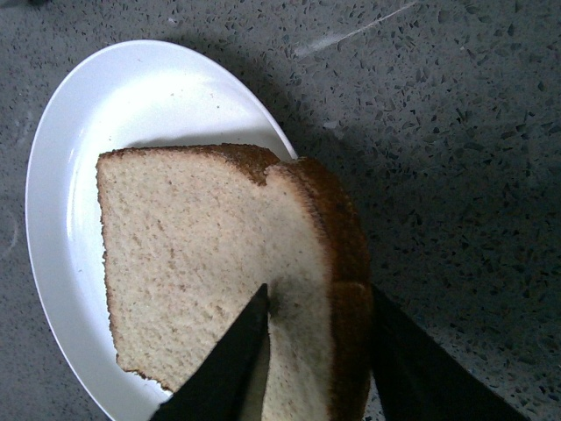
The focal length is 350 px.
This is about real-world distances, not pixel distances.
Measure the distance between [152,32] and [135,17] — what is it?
0.013 m

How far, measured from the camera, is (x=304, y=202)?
0.077m

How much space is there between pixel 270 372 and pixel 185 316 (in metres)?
0.044

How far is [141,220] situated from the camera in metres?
0.138

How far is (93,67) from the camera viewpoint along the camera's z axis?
147 mm

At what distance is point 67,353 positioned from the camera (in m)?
0.192

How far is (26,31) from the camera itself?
0.197 m

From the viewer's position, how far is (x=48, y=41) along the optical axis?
0.618 ft

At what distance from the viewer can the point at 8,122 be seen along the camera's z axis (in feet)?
0.728

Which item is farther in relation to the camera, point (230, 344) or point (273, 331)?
point (273, 331)

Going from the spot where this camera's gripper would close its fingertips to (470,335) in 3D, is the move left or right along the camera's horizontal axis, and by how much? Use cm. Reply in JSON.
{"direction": "right", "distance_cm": 5.0}

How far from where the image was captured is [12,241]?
24.1 cm

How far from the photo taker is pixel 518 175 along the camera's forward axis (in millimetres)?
93

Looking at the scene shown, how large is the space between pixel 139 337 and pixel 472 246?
0.135 metres

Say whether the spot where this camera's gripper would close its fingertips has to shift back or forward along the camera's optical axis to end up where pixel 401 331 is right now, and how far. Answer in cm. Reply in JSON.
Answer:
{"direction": "back", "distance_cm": 2.3}

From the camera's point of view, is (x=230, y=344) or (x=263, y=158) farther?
(x=263, y=158)

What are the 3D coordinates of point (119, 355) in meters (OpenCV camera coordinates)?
(-0.077, 0.067, 0.165)

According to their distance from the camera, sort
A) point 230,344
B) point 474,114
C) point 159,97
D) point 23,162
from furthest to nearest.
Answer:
point 23,162
point 159,97
point 474,114
point 230,344

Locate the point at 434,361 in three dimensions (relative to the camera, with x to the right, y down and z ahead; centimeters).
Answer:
(3.0, 2.9, 6.9)

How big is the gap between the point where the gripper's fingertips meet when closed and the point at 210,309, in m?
0.038

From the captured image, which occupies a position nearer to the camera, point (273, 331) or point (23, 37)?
point (273, 331)

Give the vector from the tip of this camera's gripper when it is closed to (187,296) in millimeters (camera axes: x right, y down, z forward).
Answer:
(-42, 7, 26)

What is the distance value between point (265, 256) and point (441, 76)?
71mm

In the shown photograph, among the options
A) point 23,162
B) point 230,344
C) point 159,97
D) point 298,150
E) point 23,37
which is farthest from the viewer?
point 23,162

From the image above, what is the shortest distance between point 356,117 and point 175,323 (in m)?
0.100

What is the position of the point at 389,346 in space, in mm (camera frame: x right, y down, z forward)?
(25, 30, 80)

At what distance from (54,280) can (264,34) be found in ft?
0.583
